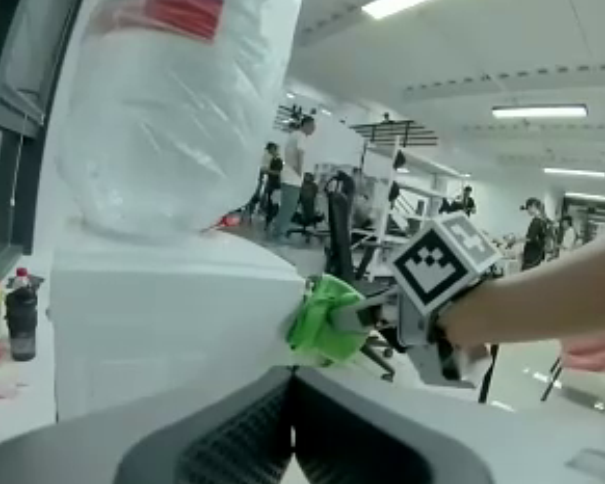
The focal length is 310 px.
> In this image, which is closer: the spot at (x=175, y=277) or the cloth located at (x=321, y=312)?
the spot at (x=175, y=277)
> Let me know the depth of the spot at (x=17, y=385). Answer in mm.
547 millimetres
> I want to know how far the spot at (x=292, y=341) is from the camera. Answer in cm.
38.8 centimetres
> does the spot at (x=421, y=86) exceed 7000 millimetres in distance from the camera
no
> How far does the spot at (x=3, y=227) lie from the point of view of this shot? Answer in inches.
46.3 inches
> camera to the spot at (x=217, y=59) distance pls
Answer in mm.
275 millimetres
